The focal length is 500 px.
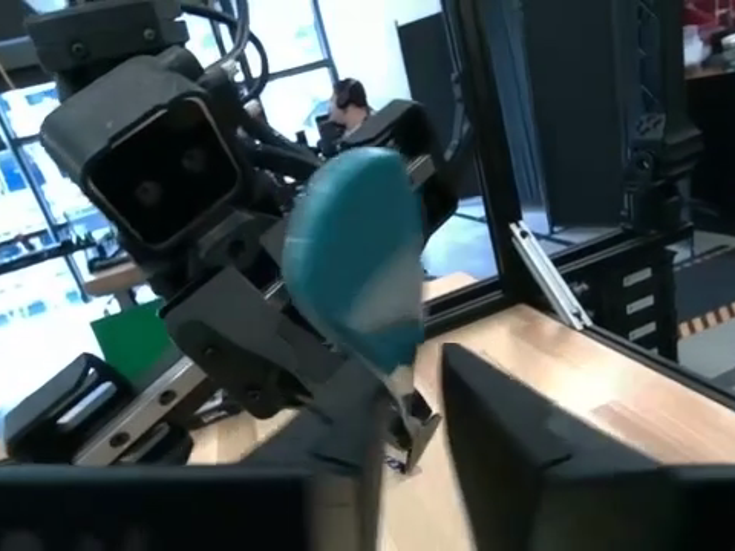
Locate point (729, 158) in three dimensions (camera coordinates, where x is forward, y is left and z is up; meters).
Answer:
(2.461, -1.813, 0.586)

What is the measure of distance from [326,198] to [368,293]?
0.78 inches

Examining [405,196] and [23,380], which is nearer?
[405,196]

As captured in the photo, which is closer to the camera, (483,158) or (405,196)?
(405,196)

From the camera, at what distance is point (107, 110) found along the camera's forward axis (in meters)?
0.157

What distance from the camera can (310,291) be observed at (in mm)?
84

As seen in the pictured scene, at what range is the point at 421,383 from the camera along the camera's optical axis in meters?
0.531

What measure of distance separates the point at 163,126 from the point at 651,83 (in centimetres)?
64.6

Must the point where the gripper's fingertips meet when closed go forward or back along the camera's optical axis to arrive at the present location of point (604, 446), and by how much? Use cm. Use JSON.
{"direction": "back", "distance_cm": 4.7}

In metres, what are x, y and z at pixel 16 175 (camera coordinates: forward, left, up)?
(3.378, 2.409, 0.688)

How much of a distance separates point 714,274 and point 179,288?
253.0 centimetres

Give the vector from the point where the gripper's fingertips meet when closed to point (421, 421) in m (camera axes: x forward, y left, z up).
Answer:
(0.024, -0.004, -0.019)

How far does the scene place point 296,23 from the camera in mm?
3836

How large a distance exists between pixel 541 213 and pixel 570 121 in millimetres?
619

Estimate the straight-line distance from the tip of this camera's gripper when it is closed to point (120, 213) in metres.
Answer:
0.108

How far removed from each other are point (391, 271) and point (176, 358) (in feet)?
0.390

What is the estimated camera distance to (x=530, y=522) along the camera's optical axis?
0.198ft

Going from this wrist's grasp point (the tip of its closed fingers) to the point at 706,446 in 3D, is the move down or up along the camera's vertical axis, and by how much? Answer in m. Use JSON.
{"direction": "down", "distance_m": 0.102}

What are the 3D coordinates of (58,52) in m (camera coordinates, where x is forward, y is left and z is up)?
(0.182, 0.114, 0.082)

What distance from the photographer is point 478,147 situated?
23.28 inches

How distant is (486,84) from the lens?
1.874ft

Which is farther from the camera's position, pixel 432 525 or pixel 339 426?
pixel 432 525

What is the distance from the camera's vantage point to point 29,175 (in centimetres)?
338.6

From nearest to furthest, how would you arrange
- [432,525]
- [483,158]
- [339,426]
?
1. [339,426]
2. [432,525]
3. [483,158]

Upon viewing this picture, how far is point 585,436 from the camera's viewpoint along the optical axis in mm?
65

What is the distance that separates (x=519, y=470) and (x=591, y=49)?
3229 mm

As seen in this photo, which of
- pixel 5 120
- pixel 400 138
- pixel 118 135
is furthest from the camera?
pixel 5 120
